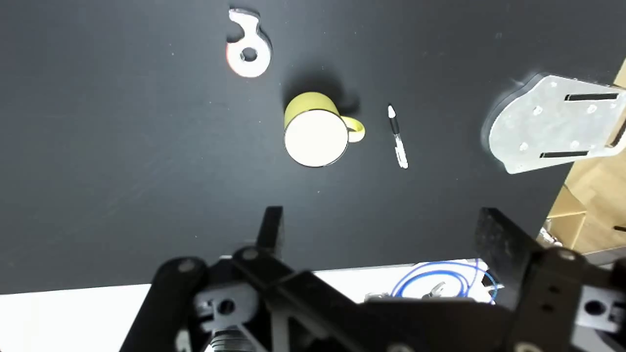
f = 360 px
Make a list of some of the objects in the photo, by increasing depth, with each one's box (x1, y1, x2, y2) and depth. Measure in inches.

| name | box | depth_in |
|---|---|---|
| white bottle opener | [226, 9, 271, 78] | 19.5 |
| yellow mug | [284, 92, 365, 167] | 20.2 |
| metal plate | [489, 75, 626, 174] | 24.6 |
| pen | [388, 104, 408, 169] | 25.4 |
| cardboard box | [547, 186, 586, 249] | 50.1 |

